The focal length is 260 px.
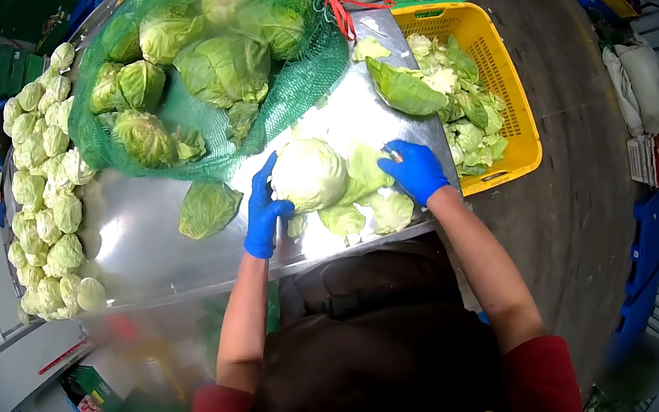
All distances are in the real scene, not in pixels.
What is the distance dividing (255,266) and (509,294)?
0.373 m

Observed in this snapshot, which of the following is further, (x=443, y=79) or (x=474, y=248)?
(x=443, y=79)

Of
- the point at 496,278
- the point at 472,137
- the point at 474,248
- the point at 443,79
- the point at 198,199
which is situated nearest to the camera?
the point at 496,278

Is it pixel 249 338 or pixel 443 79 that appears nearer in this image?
pixel 249 338

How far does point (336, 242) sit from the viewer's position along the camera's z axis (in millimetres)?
510

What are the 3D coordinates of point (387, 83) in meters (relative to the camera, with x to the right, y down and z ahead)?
(0.094, -0.198, 0.378)

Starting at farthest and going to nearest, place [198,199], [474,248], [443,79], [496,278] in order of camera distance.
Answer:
[198,199], [443,79], [474,248], [496,278]

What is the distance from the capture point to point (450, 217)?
33.6 centimetres

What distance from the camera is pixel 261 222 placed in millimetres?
373

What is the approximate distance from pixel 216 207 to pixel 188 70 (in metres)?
0.273

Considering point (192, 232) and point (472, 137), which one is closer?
point (192, 232)

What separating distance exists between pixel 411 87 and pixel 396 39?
18.2 centimetres

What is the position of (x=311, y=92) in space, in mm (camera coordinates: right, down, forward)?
(-31, -200, 427)

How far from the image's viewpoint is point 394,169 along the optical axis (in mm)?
403

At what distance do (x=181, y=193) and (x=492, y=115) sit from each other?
3.227 feet

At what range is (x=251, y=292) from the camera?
37.6cm

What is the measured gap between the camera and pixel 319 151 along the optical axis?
1.260ft

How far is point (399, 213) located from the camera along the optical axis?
477mm

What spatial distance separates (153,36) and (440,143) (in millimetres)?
635

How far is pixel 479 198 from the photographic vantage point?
119.8 centimetres

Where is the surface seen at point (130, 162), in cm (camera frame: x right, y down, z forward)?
(-37.5, -8.4, 37.7)

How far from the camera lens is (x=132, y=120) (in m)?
0.385

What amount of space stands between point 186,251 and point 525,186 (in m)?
1.584
